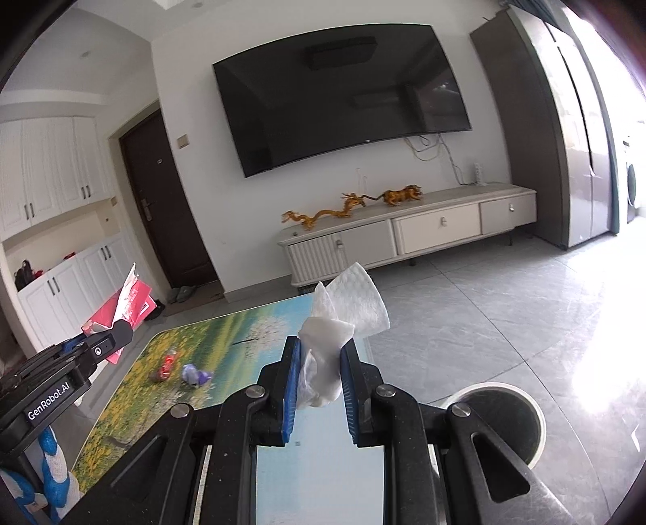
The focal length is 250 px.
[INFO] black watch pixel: Can't see any black watch
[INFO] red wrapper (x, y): (168, 362)
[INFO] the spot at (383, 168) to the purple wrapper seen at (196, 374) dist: 5 feet
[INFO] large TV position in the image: (343, 97)
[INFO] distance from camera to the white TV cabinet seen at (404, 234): 4 feet
